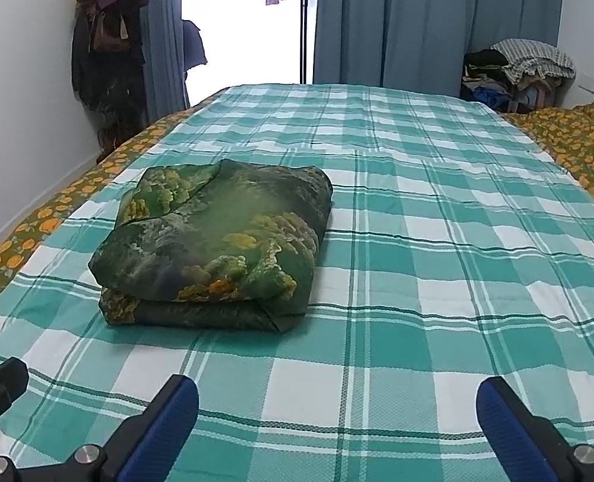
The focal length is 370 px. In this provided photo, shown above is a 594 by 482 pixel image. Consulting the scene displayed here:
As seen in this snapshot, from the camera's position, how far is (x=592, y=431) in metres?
0.244

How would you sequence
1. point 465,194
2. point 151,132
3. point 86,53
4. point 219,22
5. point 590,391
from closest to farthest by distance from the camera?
point 590,391 < point 465,194 < point 151,132 < point 86,53 < point 219,22

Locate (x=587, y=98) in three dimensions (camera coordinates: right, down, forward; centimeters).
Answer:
(184.8, -99.8, 171.5)

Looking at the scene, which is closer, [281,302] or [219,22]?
[281,302]

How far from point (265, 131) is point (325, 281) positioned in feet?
2.334

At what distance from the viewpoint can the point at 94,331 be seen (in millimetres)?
433

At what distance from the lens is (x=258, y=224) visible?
0.441m

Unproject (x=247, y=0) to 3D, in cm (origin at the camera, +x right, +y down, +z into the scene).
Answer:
(-55.7, -244.9, 313.9)

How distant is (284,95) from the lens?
4.947ft

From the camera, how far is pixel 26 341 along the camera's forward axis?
1.360ft

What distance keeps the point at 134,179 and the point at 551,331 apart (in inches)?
34.07

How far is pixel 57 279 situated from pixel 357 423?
0.527 metres

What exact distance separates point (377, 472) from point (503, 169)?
2.881 ft

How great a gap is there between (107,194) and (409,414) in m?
0.758

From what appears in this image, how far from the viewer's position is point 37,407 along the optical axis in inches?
12.82

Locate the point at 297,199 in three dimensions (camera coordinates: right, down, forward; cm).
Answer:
(0.0, -5.7, 51.1)

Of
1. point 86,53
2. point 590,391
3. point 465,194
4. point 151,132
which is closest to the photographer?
point 590,391

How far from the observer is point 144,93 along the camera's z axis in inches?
95.85

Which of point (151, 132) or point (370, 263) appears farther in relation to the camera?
point (151, 132)

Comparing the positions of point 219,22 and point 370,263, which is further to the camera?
point 219,22

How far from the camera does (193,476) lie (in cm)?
26.9

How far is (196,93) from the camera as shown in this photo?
10.633 feet

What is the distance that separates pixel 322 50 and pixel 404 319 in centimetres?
230.2
